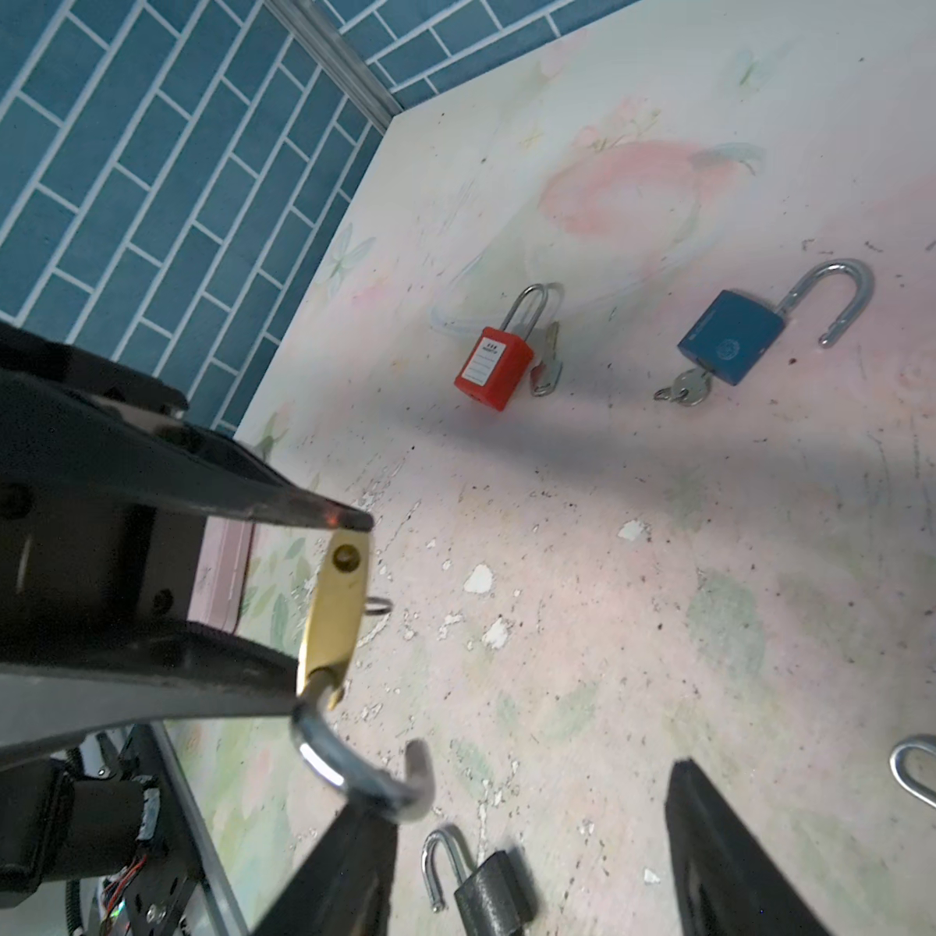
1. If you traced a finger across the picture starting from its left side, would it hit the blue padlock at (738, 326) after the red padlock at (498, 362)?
yes
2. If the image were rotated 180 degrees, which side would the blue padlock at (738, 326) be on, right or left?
left
